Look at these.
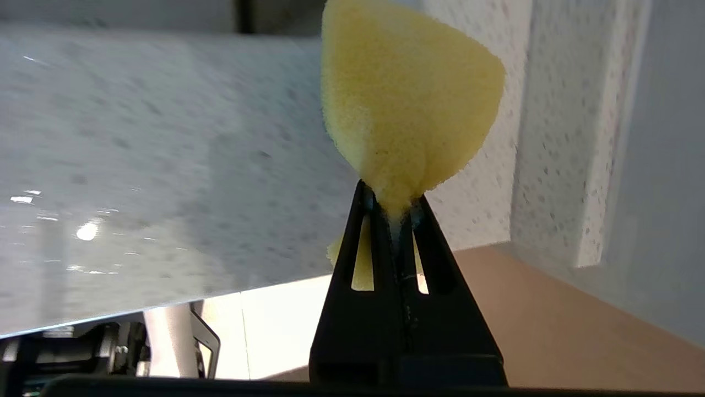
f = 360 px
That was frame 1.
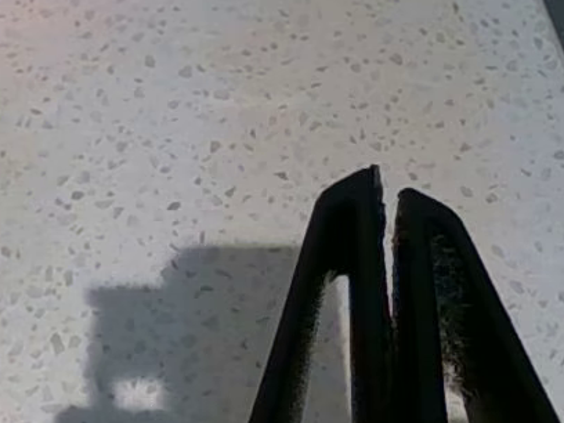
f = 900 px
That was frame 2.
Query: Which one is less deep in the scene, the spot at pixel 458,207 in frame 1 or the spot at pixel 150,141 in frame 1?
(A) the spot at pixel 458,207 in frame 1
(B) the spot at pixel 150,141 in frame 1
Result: B
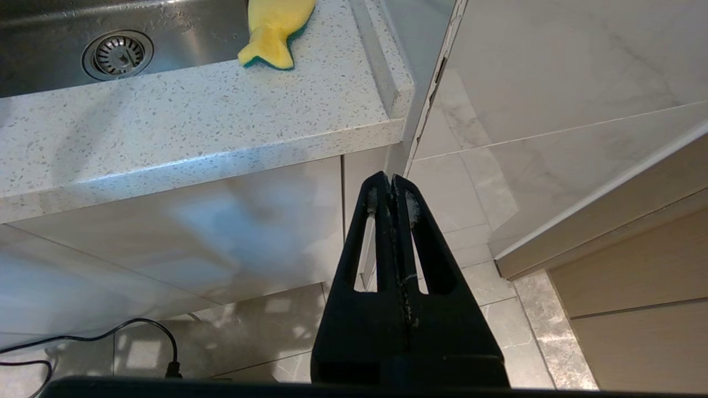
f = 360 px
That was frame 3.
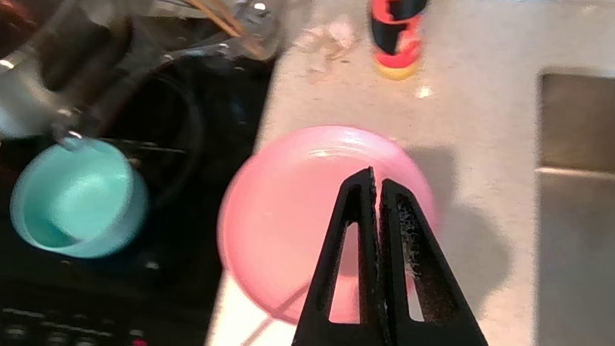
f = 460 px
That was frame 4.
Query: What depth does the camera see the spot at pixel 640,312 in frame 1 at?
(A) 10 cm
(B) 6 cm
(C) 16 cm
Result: C
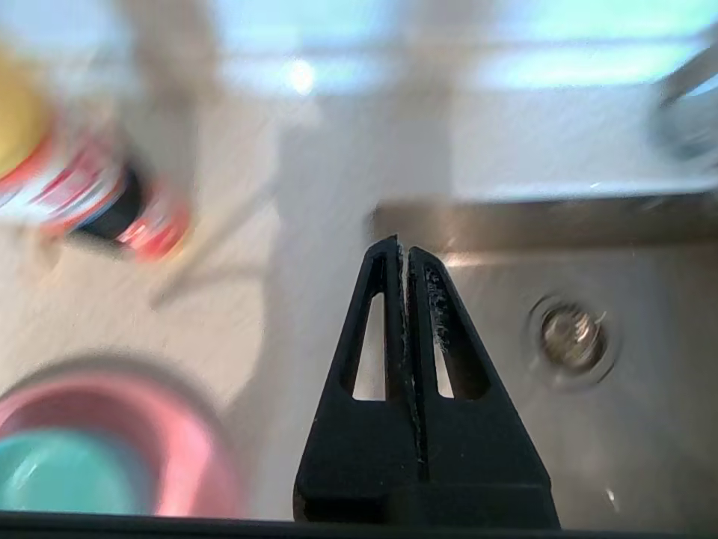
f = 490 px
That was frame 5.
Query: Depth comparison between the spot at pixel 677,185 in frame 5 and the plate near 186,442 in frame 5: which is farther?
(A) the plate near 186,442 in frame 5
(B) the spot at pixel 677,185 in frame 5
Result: B
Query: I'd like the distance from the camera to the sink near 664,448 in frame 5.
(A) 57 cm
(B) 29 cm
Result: A
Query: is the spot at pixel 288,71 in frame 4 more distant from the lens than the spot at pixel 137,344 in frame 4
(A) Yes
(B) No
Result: A
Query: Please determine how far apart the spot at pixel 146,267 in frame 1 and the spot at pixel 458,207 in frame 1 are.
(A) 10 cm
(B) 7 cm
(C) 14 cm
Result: C
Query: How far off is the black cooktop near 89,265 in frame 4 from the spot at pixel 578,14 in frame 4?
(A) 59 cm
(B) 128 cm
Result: A
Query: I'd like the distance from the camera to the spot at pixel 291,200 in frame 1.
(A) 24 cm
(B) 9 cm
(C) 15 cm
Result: C
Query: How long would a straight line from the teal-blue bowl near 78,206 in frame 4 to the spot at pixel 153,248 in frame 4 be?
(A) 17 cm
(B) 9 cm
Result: B
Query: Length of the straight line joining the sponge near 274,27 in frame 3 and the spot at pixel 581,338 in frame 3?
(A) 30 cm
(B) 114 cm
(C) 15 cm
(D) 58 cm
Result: B
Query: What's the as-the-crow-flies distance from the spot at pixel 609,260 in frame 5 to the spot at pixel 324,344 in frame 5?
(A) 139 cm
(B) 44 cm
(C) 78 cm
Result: B
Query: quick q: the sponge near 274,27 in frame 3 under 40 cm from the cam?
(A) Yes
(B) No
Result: A
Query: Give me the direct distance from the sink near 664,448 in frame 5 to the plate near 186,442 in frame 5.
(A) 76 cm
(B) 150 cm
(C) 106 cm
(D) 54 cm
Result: D
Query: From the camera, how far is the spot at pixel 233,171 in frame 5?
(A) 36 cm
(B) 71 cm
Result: A
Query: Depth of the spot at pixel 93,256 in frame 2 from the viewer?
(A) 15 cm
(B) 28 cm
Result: B
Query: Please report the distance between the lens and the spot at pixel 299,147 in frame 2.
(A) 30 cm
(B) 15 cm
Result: A
